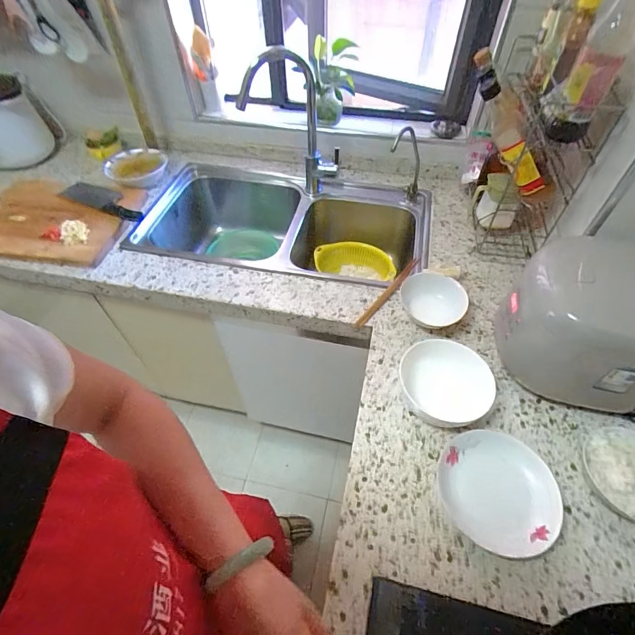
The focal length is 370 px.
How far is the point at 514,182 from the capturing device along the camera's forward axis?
75.4 cm

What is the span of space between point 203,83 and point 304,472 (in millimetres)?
1276

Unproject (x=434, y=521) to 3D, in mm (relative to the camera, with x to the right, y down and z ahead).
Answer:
(171, 298, 545)

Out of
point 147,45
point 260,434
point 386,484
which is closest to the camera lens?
point 386,484

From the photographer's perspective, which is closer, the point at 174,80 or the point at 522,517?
the point at 522,517

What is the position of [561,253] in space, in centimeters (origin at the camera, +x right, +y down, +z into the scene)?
(43.7, -11.5, 66.7)

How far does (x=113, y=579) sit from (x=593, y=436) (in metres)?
0.639

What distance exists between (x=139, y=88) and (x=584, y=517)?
1.364m

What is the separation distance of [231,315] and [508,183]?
0.647 meters

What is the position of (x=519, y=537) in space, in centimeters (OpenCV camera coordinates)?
(27.9, 30.4, 51.3)

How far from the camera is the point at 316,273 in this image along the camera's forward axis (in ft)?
2.766

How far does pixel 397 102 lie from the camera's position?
116.2cm

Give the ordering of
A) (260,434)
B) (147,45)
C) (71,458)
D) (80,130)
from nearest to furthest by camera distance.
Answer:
(71,458) < (147,45) < (80,130) < (260,434)

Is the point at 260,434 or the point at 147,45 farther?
the point at 260,434

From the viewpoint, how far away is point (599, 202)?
2.213 ft

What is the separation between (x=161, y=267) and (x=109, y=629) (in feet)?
2.497

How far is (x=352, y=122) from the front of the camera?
3.533 feet

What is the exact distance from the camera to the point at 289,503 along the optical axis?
4.220ft

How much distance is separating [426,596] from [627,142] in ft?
2.463

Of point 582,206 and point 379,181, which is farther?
point 379,181

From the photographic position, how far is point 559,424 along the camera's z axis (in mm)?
631

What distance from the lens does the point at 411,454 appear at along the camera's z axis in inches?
23.59

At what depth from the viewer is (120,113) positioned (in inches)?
42.84
